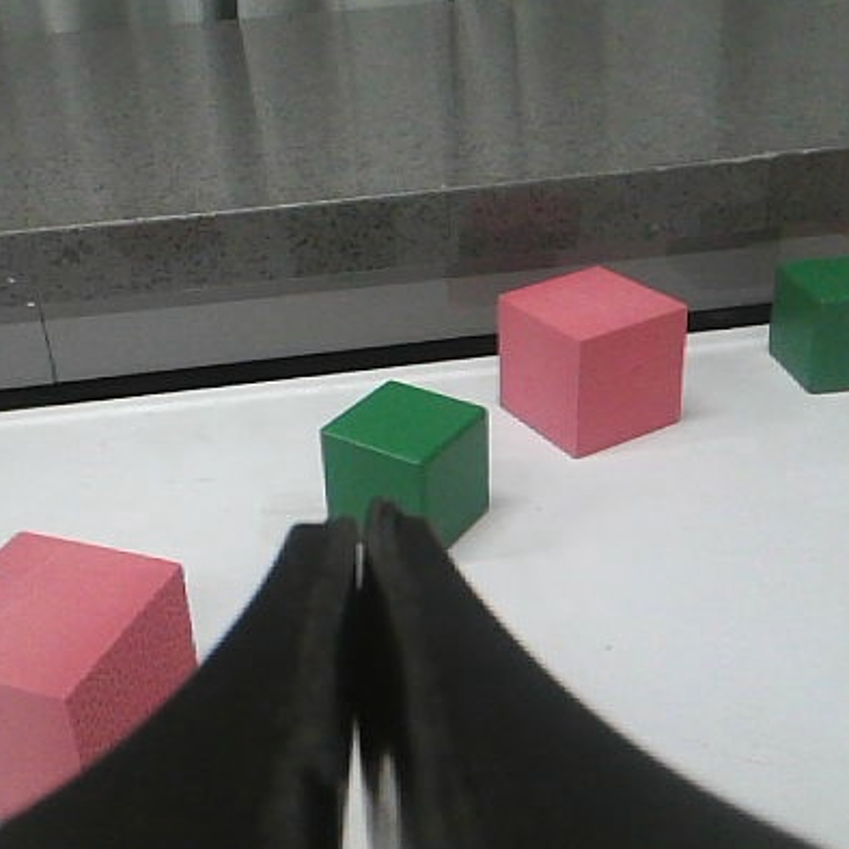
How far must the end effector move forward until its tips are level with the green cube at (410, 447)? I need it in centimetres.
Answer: About 26.3cm along the axis.
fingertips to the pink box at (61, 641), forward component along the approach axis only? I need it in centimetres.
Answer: About 15.6cm along the axis.
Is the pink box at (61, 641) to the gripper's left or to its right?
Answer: Left!
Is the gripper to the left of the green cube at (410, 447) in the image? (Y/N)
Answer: Y
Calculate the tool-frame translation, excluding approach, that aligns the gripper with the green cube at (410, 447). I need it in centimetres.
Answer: Shift 2.4cm to the right and 10.3cm down.
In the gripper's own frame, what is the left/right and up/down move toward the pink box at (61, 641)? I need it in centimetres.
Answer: You'd move 8.0cm to the left and 11.0cm down.
